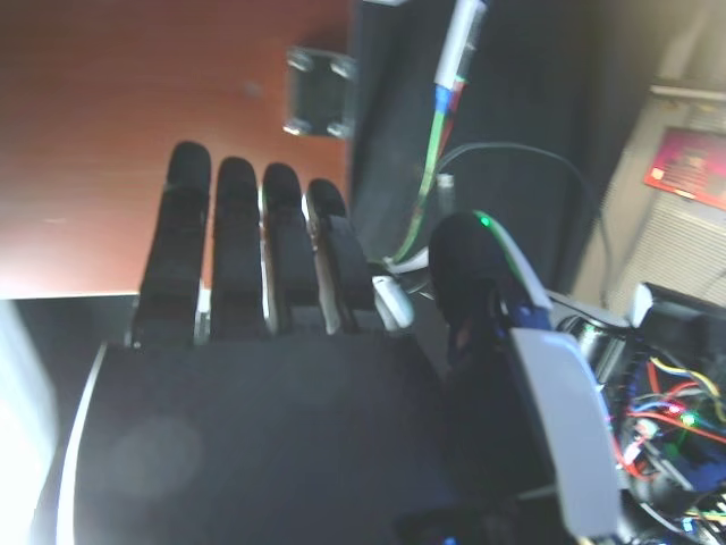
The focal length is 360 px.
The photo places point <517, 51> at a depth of 76.9 cm.
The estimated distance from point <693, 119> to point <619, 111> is 58.6 cm.
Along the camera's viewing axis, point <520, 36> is 75.2 cm out.
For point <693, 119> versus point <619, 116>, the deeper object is point <693, 119>.
